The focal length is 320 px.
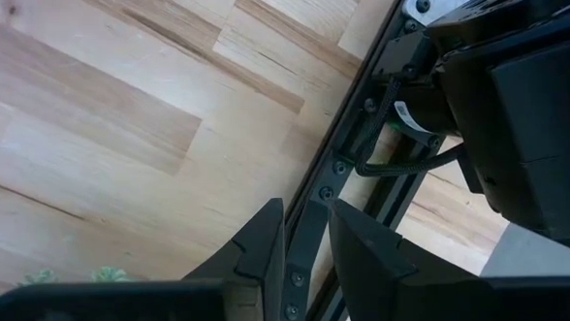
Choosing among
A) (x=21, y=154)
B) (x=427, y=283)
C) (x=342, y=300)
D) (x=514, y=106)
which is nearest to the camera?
(x=427, y=283)

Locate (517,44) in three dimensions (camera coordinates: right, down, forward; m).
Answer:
(0.060, -0.030, 0.081)

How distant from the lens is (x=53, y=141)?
0.20 m

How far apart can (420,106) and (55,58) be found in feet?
0.71

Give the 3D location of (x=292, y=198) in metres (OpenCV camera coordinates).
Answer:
(0.005, 0.028, 0.236)

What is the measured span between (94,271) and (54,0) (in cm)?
17.6

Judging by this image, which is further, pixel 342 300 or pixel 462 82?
pixel 342 300

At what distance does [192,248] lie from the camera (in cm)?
22.9

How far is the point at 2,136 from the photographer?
0.19m

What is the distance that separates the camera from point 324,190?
0.688 ft

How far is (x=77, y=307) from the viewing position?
0.04 metres

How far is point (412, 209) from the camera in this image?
0.26 m

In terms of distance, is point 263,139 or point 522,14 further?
point 263,139

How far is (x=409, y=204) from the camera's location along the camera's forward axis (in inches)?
9.15

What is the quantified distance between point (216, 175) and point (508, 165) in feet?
0.56

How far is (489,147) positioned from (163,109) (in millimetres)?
183

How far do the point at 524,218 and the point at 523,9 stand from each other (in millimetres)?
65

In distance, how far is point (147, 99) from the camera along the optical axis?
20.5 cm

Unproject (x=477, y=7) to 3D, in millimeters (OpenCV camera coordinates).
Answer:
(64, -51, 105)

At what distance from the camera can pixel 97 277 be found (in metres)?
0.22

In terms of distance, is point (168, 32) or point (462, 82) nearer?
point (462, 82)

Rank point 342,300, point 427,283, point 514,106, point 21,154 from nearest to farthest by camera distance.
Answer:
1. point 427,283
2. point 514,106
3. point 21,154
4. point 342,300

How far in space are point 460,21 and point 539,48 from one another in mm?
28
